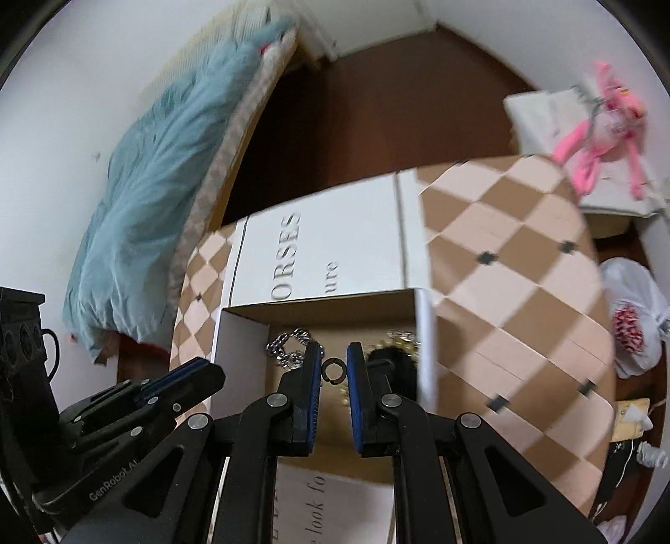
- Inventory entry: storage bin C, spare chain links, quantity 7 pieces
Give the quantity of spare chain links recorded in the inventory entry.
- The entry records 7 pieces.
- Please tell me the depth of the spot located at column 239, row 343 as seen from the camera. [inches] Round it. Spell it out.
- nine inches
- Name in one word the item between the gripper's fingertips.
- Ring
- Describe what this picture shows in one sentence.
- A black gripper with blue-edged fingertips reaches over an open box with chains in it on a checked brown and cream tabletop, with a bed and a pink stuffed toy in the background.
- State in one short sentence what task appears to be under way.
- The gripper seems to be putting a ring into an open box of jewellery or taking it out.
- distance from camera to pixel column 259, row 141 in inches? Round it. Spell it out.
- fifty-six inches
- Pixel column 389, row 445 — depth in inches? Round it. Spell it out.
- three inches
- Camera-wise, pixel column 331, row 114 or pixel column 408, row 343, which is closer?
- pixel column 408, row 343
